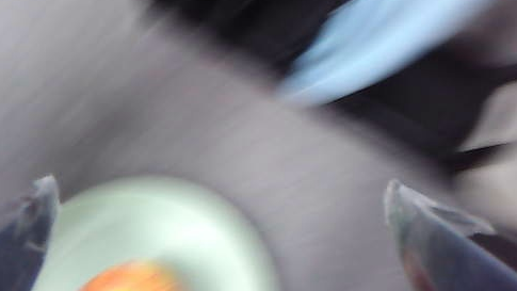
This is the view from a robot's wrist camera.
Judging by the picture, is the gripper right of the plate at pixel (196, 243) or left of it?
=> right
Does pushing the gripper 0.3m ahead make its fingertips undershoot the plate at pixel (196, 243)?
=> Nope
